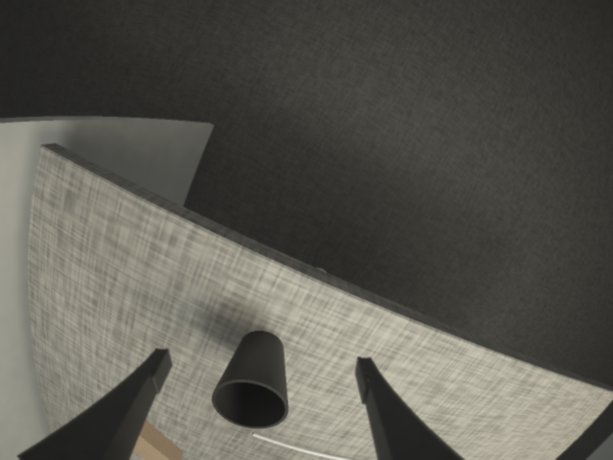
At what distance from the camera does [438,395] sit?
1.112 feet

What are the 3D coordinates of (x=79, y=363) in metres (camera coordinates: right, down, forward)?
(-0.326, 0.193, 0.339)

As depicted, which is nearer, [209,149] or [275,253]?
[275,253]

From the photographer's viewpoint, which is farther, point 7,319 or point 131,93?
point 131,93

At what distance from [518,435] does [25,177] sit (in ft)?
2.900

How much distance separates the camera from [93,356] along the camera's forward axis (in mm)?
332

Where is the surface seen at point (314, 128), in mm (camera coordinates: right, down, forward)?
(29, -357, 1066)

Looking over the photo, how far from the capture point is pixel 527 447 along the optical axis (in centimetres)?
40.2

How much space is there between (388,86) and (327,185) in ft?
1.405

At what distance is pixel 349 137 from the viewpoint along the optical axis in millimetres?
1073

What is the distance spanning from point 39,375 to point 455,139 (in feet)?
4.527

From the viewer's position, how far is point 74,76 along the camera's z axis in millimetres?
982

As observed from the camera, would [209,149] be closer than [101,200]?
No

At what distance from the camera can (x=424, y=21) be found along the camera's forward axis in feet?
3.055

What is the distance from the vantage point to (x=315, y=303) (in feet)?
0.976

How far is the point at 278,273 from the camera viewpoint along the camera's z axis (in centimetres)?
28.8

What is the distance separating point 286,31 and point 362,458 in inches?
47.71
